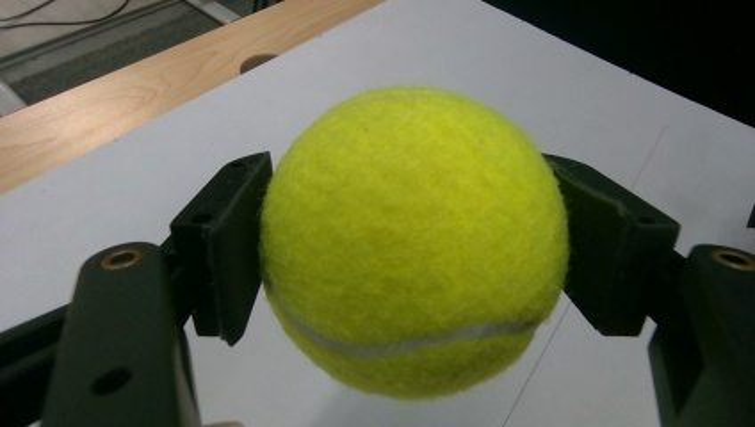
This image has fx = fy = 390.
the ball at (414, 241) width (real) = 2.7 inches
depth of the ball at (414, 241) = 2.8 inches
